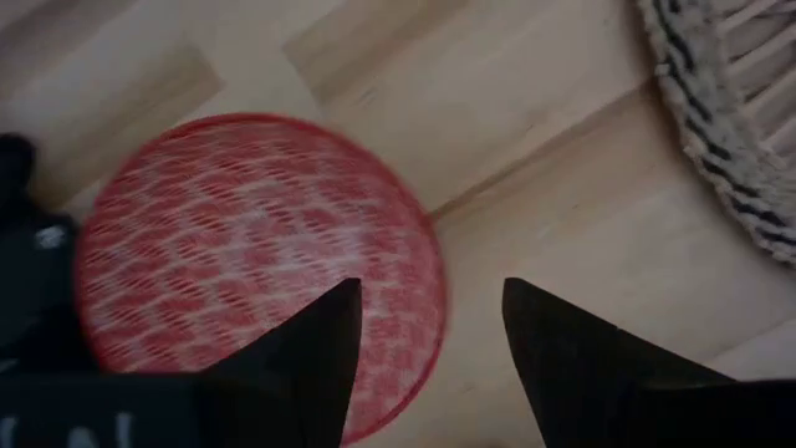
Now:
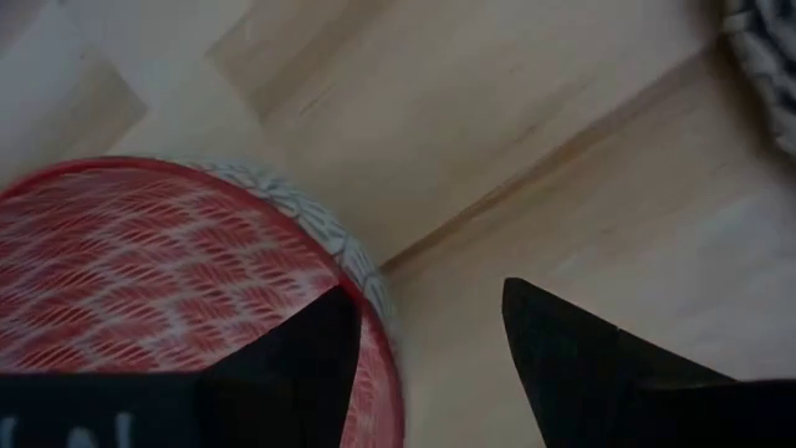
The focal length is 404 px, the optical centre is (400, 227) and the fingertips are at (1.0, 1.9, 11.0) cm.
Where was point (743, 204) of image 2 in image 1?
[664, 194]
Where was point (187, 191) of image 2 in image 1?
[265, 154]
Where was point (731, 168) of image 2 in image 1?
[657, 169]
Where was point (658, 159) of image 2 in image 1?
[609, 159]
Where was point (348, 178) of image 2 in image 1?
[390, 155]
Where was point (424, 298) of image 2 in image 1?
[444, 251]
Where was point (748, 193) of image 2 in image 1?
[667, 186]
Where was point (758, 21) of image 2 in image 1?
[674, 69]
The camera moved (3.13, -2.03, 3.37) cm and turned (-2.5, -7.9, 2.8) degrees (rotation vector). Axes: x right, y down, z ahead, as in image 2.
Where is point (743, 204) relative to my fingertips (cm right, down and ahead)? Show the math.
Same point in image 1: (664, 194)
Lens distortion: small
Corrected for the turn = (664, 194) rotated by (2.5, 7.9, -2.8) degrees = (751, 156)
Disparity in y = 156 - 204 = -48 px
Pixels from centre = 156 - 227 = -71 px
Depth = (focal length * move down - pixels from centre * move ahead) / disparity = (404 * (-2.03) - (-71) * 3.37) / (-48) = (-820.12 - (-239.27)) / (-48) = -580.85 / (-48) = 12.1 cm
Right of the camera = (x - centre x) * depth / focal length = (743 - 400) * 12.1 / 404 = 10.3 cm
Down from the camera = (y - centre y) * depth / focal length = (204 - 227) * 12.1 / 404 = -0.7 cm
Offset = (right, down, depth) - fingertips = (10.3, -0.7, 12.1) - (1.0, 1.9, 11.0) = (9.3, -2.6, 1.1) cm
Would the fingertips close on that exact spot? no
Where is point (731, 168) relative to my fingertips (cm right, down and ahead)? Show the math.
Same point in image 1: (657, 169)
Lens distortion: small
Corrected for the turn = (657, 169) rotated by (2.5, 7.9, -2.8) degrees = (742, 128)
Disparity in y = 128 - 168 = -40 px
Pixels from centre = 128 - 227 = -99 px
Depth = (focal length * move down - pixels from centre * move ahead) / disparity = (404 * (-2.03) - (-99) * 3.37) / (-40) = (-820.12 - (-333.63)) / (-40) = -486.49 / (-40) = 12.2 cm
Right of the camera = (x - centre x) * depth / focal length = (731 - 400) * 12.2 / 404 = 10.0 cm
Down from the camera = (y - centre y) * depth / focal length = (168 - 227) * 12.2 / 404 = -1.8 cm
Offset = (right, down, depth) - fingertips = (10.0, -1.8, 12.2) - (1.0, 1.9, 11.0) = (9.0, -3.7, 1.2) cm
Would the fingertips close on that exact spot? no
